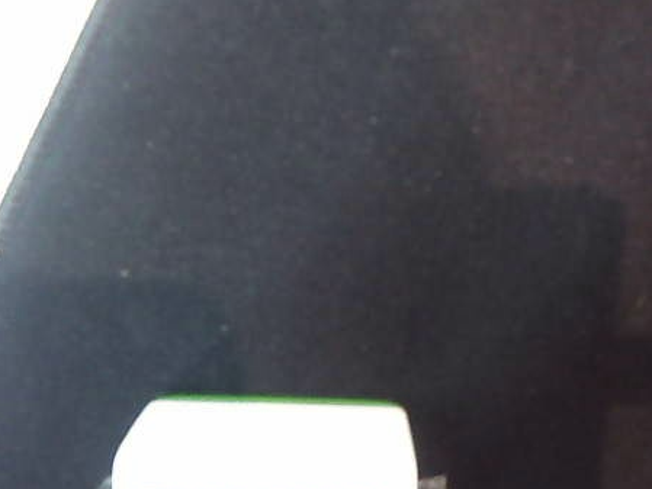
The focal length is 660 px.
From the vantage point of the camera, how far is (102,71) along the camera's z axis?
109 mm

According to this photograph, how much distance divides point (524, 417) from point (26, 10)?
0.109 meters

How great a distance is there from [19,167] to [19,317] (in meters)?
0.026

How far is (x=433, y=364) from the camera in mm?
116

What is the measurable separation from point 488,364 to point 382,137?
0.044 m

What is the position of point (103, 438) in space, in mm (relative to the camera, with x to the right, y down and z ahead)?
(-41, 36, 121)

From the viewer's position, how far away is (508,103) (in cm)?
10.7

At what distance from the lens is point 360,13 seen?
10.5 centimetres

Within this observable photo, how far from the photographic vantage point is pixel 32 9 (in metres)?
0.108

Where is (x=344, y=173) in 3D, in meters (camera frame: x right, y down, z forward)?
(0.003, -0.012, 0.110)

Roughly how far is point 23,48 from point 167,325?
0.170ft

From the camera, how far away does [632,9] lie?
10.4 cm

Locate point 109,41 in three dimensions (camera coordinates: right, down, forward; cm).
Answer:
(-3.5, -3.3, 10.8)

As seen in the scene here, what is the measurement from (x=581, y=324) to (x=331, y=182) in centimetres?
5.0

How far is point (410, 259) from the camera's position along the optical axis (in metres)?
0.113

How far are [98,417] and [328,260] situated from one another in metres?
0.051

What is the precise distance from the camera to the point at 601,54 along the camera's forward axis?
0.345ft

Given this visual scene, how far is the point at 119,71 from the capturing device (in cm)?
10.8
